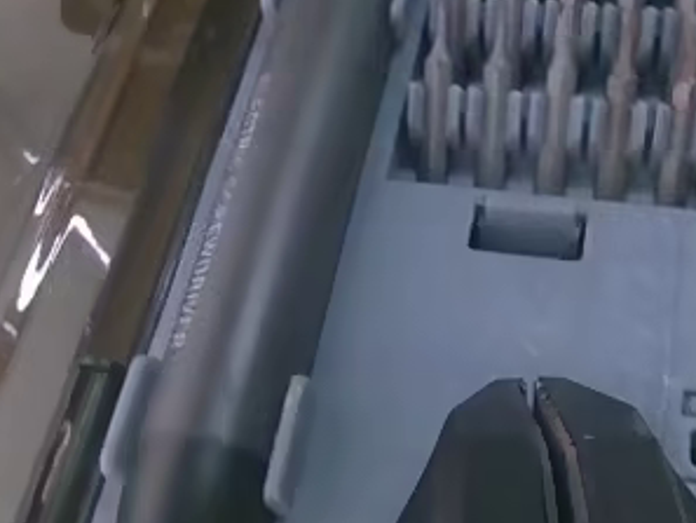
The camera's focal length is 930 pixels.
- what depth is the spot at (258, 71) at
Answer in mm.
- about 128mm
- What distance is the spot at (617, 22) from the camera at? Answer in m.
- about 0.133m
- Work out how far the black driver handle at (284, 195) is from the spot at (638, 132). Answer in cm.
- about 4.8cm
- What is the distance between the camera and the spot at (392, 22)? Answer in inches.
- about 5.3in
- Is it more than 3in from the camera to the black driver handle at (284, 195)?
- yep
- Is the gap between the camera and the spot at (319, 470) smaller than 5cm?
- nope
